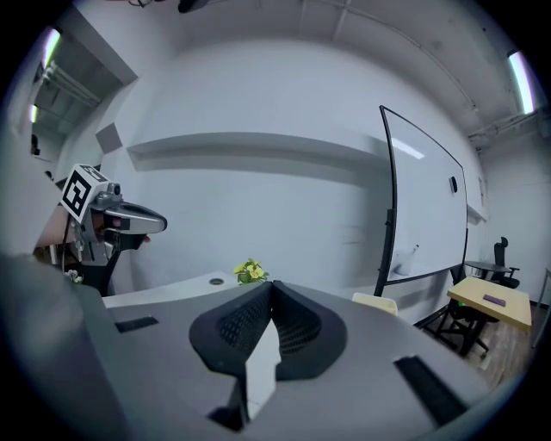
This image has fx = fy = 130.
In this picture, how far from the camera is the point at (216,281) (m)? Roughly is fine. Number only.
0.53
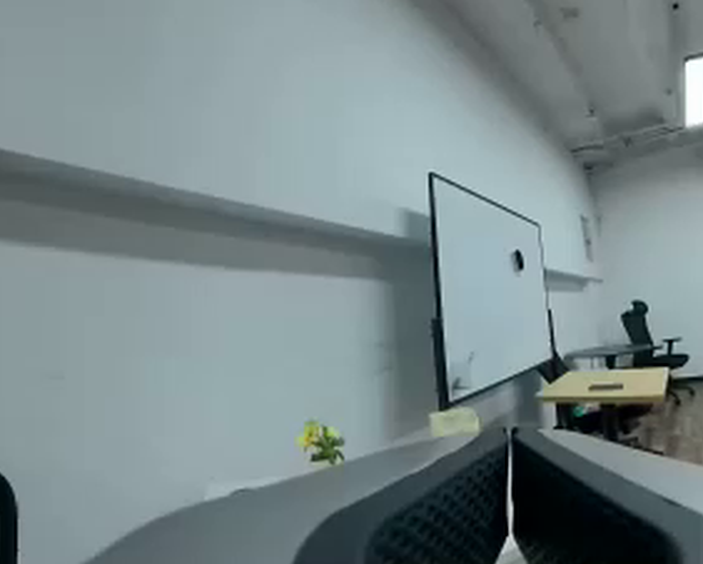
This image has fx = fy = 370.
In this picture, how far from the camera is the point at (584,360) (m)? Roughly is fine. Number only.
3.58
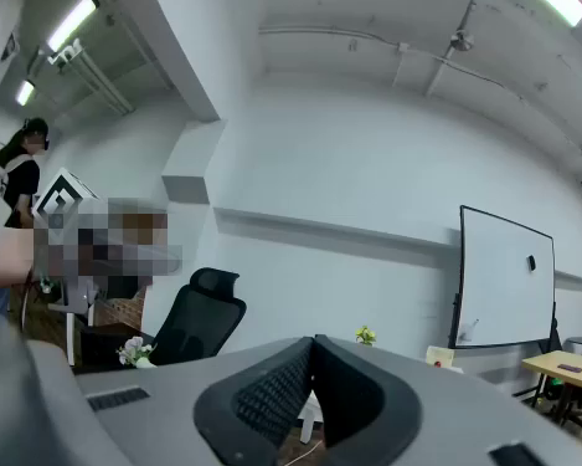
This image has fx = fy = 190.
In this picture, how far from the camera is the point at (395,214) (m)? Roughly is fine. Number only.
1.12
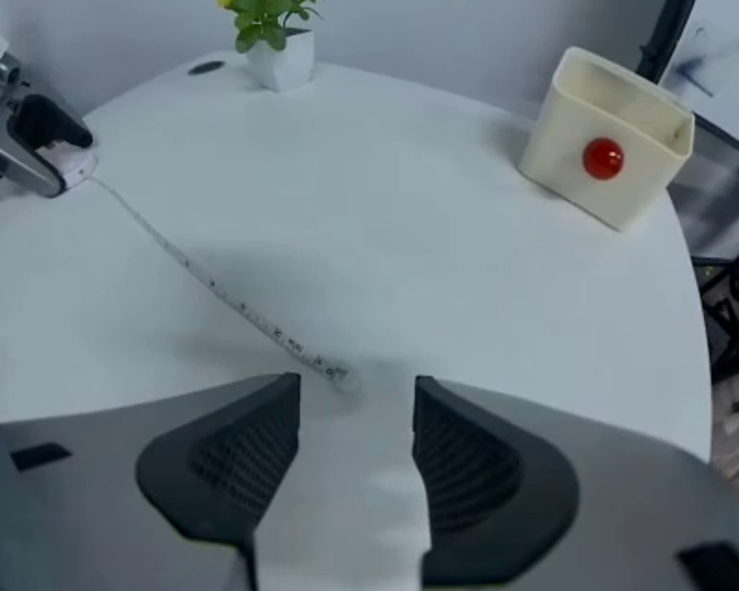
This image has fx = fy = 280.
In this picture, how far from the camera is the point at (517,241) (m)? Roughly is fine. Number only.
0.18
